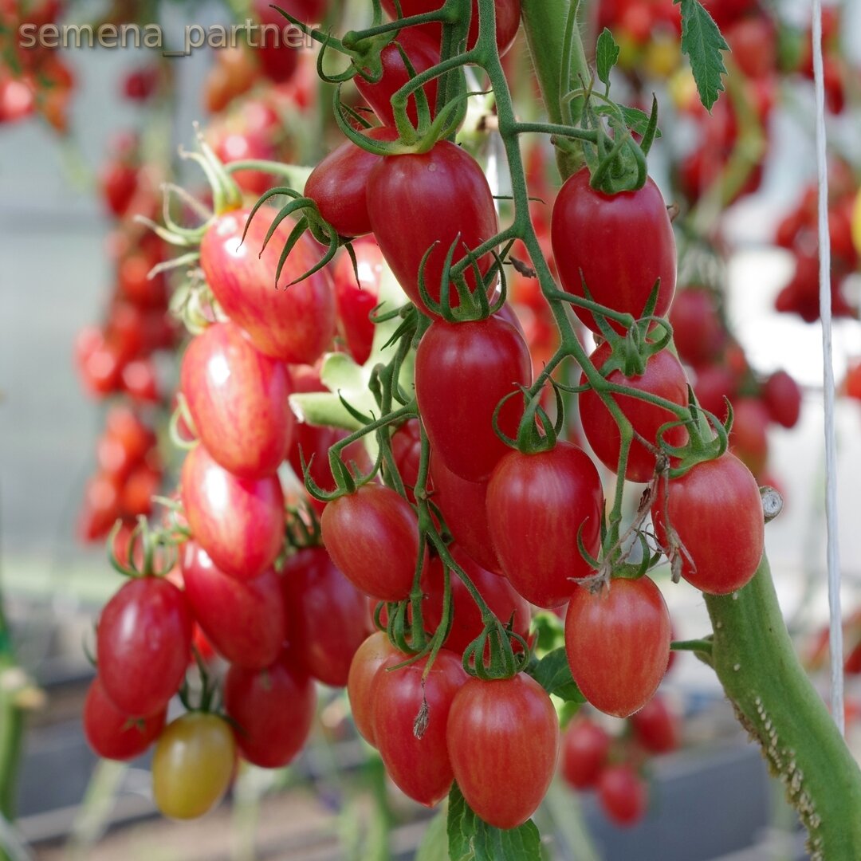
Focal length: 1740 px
Looking at the green leaf at <556, 676> and the red tomato at <421, 213>, the one further back is the green leaf.
Looking at pixel <429, 355> and pixel <308, 591>, the one further back is pixel <308, 591>.
Pixel <408, 725> appears at a camera distance of 42.4 centimetres.
